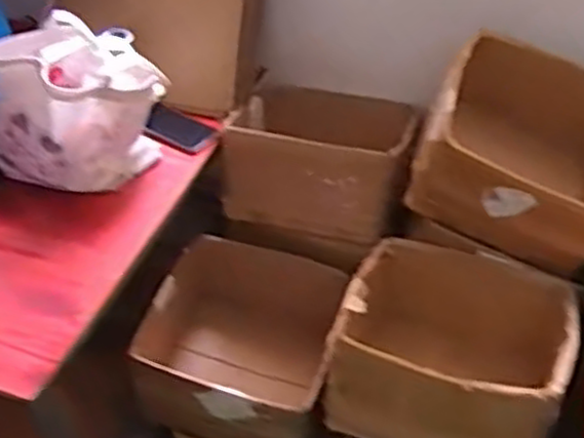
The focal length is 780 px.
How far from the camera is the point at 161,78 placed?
131.7cm

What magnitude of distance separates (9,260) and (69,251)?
90 mm

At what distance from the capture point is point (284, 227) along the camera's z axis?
4.836ft

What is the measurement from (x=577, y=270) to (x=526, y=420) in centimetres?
33.7

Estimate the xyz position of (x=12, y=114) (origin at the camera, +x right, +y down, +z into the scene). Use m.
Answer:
(-0.454, -0.170, 1.268)

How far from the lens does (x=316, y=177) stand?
1400mm

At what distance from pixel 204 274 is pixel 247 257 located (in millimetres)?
89

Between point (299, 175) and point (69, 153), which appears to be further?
point (299, 175)

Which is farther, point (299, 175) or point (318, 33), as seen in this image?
point (318, 33)

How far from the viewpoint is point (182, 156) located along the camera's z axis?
4.668 feet

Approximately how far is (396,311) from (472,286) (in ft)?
0.45

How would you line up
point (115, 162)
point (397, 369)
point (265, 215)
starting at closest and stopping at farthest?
point (397, 369) < point (115, 162) < point (265, 215)

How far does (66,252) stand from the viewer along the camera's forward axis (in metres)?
1.23

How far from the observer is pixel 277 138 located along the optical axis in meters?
1.39

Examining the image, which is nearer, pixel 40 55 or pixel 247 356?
pixel 40 55

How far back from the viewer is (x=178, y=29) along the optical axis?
1500 mm

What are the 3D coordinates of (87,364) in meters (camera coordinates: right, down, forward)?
(-0.390, 0.278, 1.498)

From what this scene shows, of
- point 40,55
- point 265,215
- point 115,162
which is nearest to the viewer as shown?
point 40,55

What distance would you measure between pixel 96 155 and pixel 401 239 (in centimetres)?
53.3

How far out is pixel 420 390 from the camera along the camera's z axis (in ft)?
3.57

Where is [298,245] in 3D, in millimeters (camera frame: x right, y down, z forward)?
(12, 50, 1486)

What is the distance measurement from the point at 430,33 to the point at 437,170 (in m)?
0.44

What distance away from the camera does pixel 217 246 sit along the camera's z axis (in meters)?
1.47
